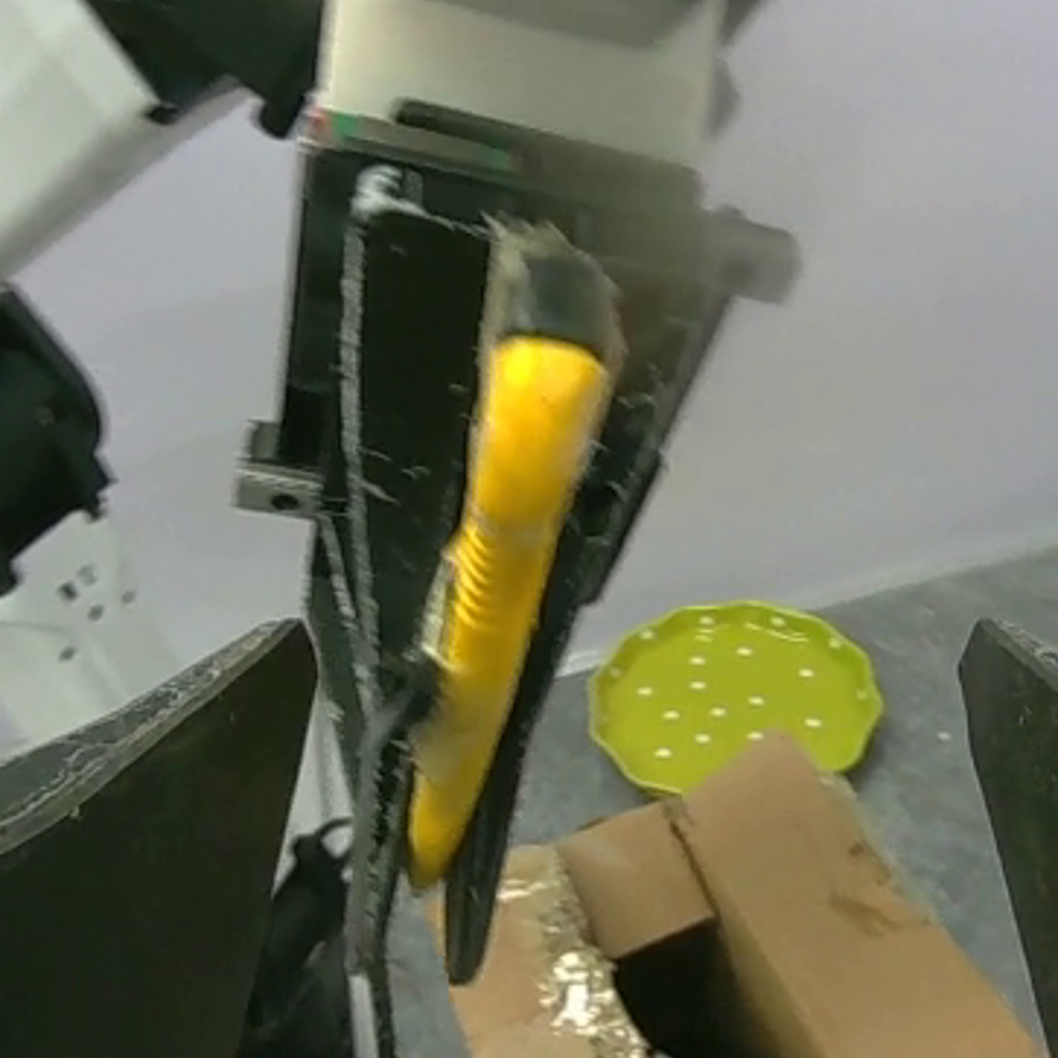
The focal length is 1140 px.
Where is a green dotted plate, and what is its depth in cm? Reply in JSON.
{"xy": [706, 680], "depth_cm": 80.5}
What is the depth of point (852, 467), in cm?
90.3
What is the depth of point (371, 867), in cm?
18.1
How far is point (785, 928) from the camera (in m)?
0.39
